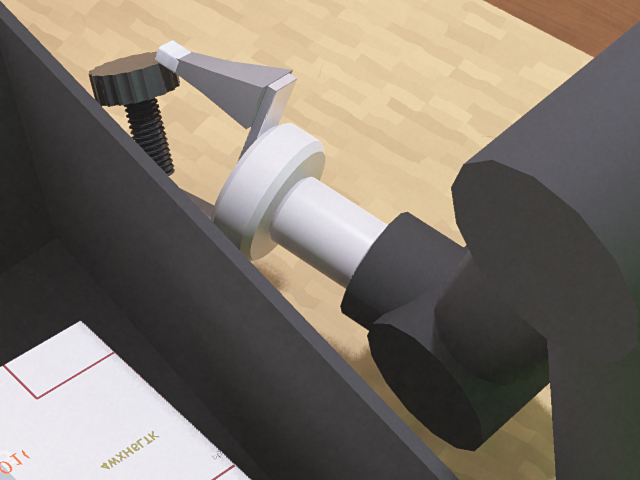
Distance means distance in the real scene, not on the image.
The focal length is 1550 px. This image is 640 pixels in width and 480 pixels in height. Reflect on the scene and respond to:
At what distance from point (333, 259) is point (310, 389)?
12.2cm

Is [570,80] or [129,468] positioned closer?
[570,80]

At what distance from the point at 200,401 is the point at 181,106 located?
218 millimetres

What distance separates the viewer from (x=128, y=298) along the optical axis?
89.4cm

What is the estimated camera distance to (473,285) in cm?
66.2

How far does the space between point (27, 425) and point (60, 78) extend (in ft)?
0.55

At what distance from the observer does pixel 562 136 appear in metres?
0.49

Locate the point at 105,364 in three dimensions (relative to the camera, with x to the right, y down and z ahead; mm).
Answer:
(-105, 61, 760)

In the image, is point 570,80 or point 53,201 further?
point 53,201

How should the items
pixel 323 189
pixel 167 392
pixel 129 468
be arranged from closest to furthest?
pixel 129 468, pixel 323 189, pixel 167 392

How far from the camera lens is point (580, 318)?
517 millimetres

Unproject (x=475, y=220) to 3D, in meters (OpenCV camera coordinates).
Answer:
(0.053, -0.007, 0.532)

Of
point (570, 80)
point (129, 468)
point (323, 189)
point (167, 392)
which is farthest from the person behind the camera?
point (167, 392)

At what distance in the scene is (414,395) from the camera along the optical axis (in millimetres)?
811

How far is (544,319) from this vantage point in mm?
538

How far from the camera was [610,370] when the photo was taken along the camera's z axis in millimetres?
562

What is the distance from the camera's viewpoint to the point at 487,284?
25.02 inches

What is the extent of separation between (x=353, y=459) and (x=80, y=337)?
0.510 feet

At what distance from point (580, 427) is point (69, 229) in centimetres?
40.7

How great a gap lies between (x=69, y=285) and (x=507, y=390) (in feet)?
0.99

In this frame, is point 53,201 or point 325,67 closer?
point 53,201

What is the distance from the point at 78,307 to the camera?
36.61 inches

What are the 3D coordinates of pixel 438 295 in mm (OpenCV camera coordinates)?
(60, 28, 782)
